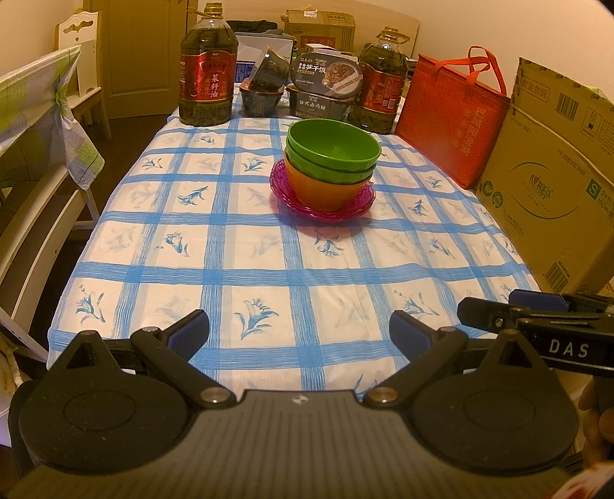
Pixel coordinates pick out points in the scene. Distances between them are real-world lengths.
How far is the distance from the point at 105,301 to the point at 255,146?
48.5cm

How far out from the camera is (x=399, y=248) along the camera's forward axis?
1.530ft

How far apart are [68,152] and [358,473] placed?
1078mm

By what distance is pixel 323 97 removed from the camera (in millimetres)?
764

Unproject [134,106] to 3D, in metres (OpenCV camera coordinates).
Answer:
(-1.300, -1.083, 1.800)

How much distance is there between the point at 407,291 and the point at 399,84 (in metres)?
0.678

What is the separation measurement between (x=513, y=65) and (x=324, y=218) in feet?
4.686

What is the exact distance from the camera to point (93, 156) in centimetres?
78.9

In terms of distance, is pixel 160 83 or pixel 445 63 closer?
pixel 445 63

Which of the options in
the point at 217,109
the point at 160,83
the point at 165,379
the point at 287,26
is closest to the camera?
the point at 165,379

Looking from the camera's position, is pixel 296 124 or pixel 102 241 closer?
pixel 102 241

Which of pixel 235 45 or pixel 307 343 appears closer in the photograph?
pixel 307 343

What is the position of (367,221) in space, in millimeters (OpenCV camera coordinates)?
(123, -39, 508)

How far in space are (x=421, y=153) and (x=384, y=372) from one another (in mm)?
711

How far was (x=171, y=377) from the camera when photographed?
64 mm

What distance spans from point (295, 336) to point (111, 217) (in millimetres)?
368

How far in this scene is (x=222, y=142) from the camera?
2.128ft

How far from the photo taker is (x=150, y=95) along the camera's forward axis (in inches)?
69.89

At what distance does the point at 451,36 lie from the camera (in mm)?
1295

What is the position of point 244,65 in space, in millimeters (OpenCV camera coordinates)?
(-234, -755, 1036)

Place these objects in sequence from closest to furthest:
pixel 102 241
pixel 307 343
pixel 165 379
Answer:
pixel 165 379
pixel 307 343
pixel 102 241

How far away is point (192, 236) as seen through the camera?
41.8cm

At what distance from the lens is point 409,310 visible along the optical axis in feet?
1.242
